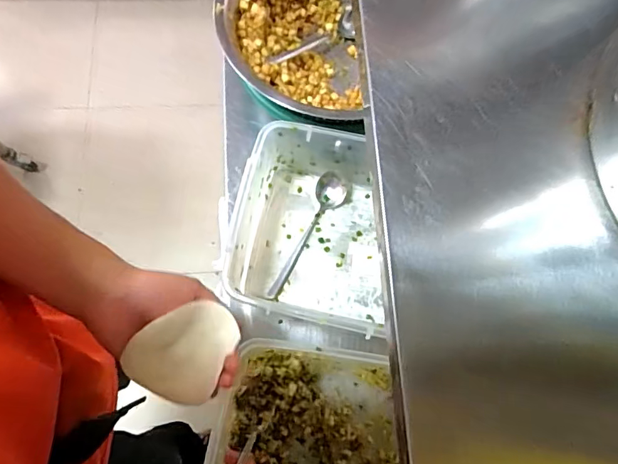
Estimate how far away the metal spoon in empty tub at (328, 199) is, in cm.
64.8
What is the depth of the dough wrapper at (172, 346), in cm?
41.2
